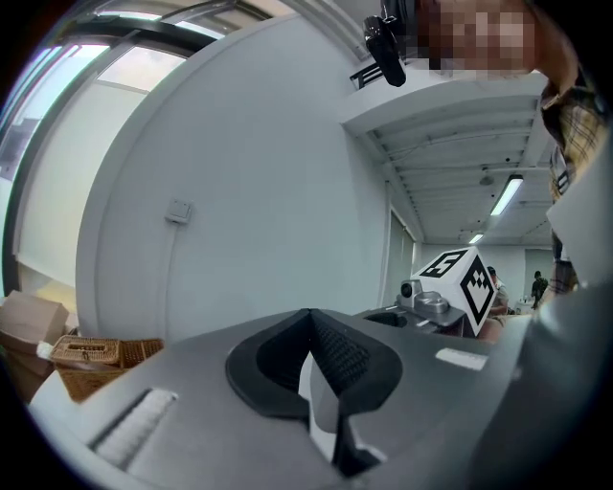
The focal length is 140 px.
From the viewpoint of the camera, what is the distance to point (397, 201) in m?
2.154

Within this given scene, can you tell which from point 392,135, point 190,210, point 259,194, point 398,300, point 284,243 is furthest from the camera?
point 392,135

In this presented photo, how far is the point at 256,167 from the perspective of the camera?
23.66 inches

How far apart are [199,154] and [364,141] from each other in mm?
1434

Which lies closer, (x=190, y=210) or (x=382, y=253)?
(x=190, y=210)

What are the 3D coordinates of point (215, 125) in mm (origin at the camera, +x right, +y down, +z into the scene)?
(-394, -502, 456)

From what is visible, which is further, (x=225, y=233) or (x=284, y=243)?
(x=284, y=243)

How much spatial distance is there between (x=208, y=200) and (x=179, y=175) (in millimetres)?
146

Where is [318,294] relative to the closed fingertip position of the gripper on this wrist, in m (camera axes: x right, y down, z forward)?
(0.065, 0.274, 0.772)

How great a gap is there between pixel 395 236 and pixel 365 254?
175.0 cm

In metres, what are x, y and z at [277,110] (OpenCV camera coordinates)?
(-0.169, -0.755, 0.645)

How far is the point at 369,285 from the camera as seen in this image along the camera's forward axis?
4.586 feet

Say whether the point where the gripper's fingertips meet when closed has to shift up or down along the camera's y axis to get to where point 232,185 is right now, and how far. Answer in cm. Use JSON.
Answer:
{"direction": "up", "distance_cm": 29.1}

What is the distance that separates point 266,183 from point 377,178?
4.800ft

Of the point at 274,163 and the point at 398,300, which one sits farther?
the point at 274,163

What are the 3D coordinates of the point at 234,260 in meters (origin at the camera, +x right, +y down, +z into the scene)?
(-0.297, 0.074, 0.552)

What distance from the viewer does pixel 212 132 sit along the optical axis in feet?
1.489

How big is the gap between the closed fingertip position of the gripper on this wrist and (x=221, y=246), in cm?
53.4

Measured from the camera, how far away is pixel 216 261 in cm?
50.7

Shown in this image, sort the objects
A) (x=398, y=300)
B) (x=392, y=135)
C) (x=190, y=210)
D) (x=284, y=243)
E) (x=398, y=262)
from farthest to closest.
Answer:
1. (x=398, y=262)
2. (x=392, y=135)
3. (x=284, y=243)
4. (x=190, y=210)
5. (x=398, y=300)

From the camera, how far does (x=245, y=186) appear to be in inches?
22.60

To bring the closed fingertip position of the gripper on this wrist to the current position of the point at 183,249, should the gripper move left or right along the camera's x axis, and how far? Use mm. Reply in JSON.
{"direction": "left", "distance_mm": 449}

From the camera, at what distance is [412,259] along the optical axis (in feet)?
13.342

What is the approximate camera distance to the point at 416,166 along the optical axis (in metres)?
1.536

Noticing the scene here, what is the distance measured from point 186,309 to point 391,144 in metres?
2.209

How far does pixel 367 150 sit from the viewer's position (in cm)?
133.2

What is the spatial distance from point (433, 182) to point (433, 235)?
3.111 metres
